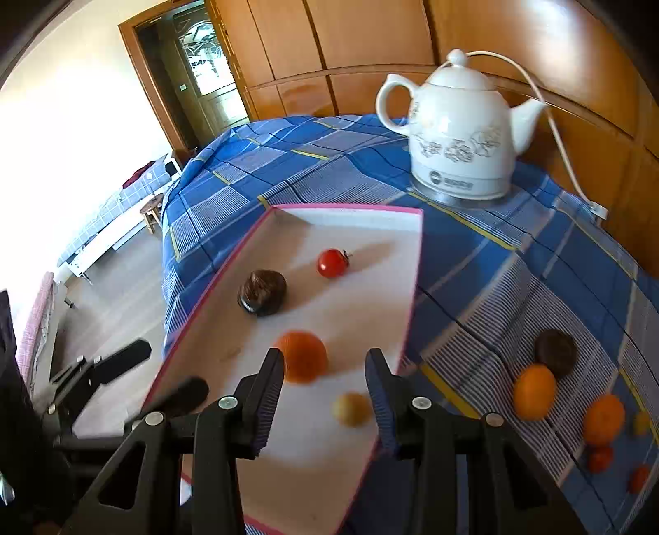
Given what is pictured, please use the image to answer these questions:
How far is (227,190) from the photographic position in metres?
0.463

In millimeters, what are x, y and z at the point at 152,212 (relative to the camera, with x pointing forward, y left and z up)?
(1512, 1280, 560)

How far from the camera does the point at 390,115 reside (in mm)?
505

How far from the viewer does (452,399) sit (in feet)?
0.487

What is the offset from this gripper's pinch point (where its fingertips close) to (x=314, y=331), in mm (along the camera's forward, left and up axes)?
(82, 10, -1)

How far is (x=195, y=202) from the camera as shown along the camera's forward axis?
472 millimetres

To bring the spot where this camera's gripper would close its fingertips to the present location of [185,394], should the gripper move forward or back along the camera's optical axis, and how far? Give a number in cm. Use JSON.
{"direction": "back", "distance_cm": 2.2}

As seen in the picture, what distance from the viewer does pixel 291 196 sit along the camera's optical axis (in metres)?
0.355

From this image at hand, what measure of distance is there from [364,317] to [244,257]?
0.152 m

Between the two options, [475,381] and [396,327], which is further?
[396,327]

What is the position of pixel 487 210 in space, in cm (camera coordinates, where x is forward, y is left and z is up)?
(24.8, -19.6, 9.2)

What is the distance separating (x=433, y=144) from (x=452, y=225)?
9.9cm

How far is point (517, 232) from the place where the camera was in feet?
0.719

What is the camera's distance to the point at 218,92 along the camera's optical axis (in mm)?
2832

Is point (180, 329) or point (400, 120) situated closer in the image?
point (180, 329)

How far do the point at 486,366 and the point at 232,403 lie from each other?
0.560 ft

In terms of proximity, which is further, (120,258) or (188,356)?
(120,258)

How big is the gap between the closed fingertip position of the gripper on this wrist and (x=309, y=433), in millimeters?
74

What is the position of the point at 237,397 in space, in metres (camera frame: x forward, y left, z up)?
(0.078, 0.030, -0.038)

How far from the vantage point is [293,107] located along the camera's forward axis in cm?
80.8

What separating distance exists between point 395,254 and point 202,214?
0.363 metres

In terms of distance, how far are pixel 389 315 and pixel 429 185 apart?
19.3cm

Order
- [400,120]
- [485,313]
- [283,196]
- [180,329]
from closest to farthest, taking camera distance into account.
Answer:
[485,313]
[180,329]
[283,196]
[400,120]

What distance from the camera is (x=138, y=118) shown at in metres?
1.525

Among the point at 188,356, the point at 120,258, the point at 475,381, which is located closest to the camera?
the point at 475,381

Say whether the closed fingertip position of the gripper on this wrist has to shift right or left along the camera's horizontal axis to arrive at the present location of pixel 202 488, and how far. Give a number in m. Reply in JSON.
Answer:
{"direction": "left", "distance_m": 0.029}
